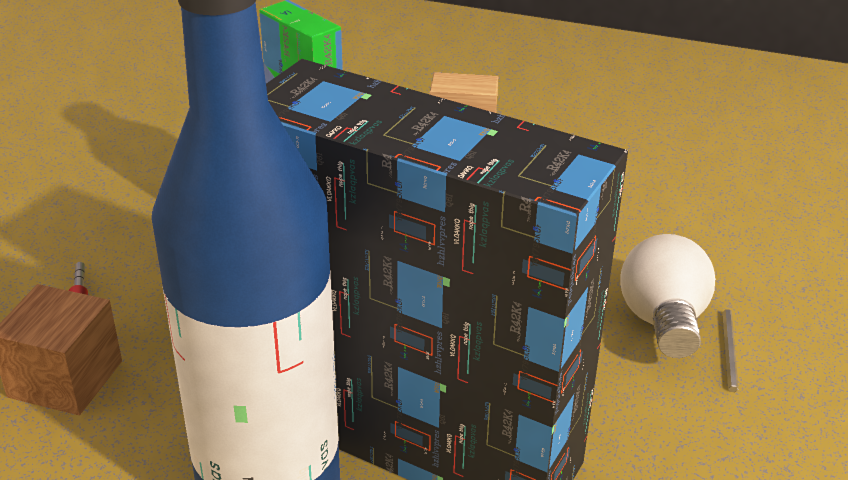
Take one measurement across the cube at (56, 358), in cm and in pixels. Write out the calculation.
Actual size: about 6.7 cm
Opposite edges: (46, 406), (72, 292)
Size in the image = sqrt((72 - 46)^2 + (406 - 292)^2) = 117 px
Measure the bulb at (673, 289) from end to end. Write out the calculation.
Actual size: about 6.2 cm
Opposite edges: (641, 243), (697, 322)
Size in the image = sqrt((697 - 641)^2 + (322 - 243)^2) = 97 px
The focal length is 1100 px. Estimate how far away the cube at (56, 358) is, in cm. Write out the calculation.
Depth = focal length * actual size / size in the image = 1100 * 6.7 / 117 = 63.0 cm
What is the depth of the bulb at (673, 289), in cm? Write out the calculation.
Depth = focal length * actual size / size in the image = 1100 * 6.2 / 97 = 70.3 cm
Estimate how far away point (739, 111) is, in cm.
93.1
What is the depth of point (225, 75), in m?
0.425
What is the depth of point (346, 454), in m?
0.613
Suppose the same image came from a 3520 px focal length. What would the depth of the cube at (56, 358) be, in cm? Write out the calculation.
Depth = focal length * actual size / size in the image = 3520 * 6.7 / 117 = 201.6 cm
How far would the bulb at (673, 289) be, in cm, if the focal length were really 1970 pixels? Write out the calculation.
Depth = focal length * actual size / size in the image = 1970 * 6.2 / 97 = 125.9 cm
